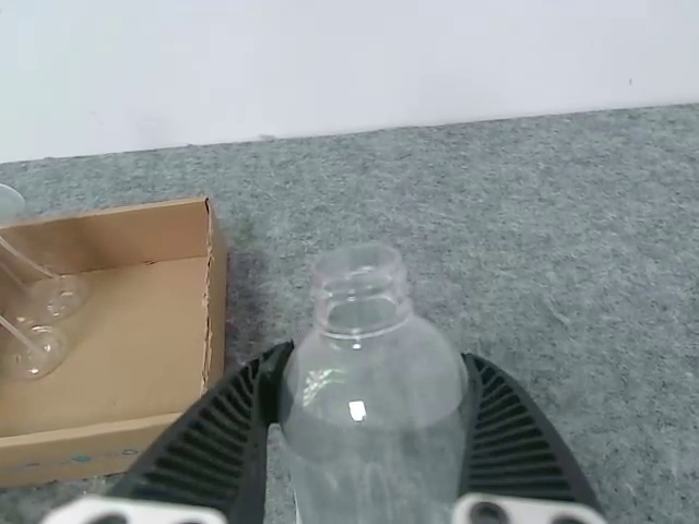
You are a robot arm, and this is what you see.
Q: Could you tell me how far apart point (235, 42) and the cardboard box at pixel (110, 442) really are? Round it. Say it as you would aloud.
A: thirty-two centimetres
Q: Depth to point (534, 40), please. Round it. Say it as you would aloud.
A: forty-three centimetres
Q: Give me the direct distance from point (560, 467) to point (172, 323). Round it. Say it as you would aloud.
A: twenty-nine centimetres
